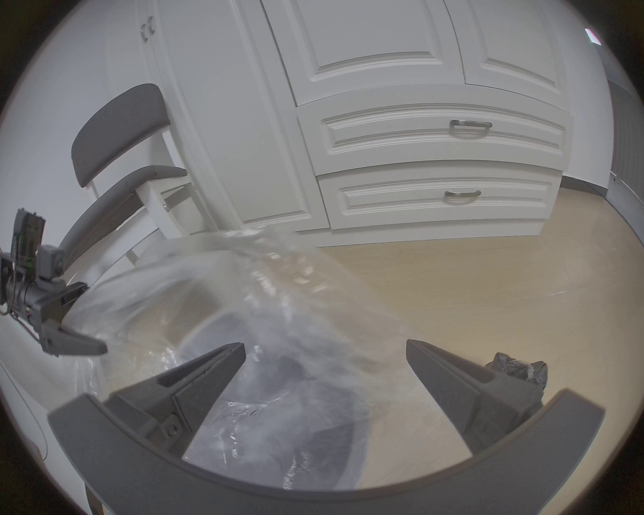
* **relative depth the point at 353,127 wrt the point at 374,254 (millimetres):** -206
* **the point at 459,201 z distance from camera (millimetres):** 398
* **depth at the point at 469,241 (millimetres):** 463
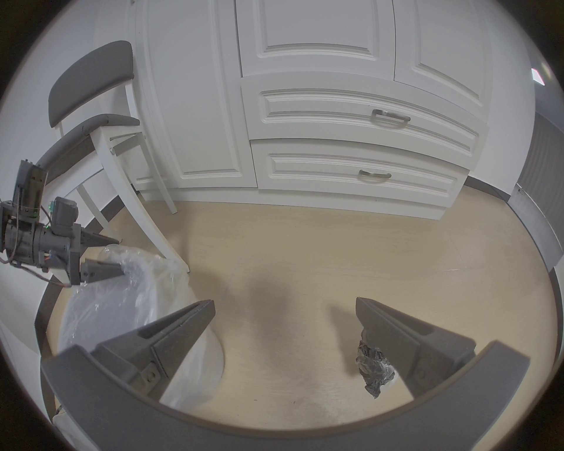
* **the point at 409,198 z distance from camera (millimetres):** 451
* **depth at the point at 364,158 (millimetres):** 401
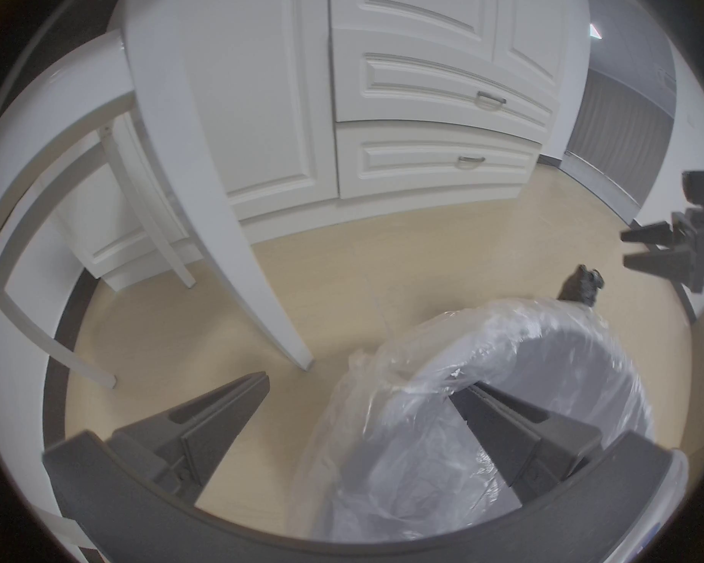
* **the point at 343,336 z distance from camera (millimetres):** 340
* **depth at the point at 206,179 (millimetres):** 79
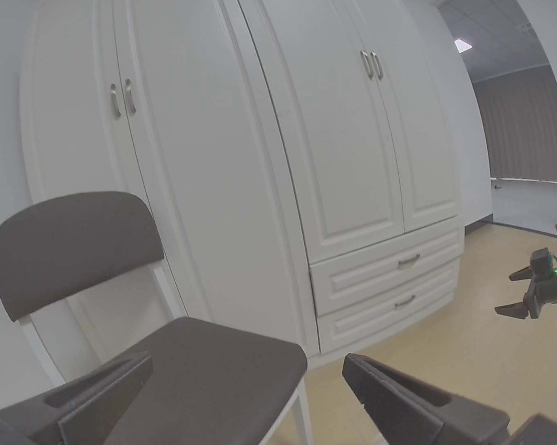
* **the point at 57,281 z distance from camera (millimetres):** 257
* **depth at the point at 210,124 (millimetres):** 531
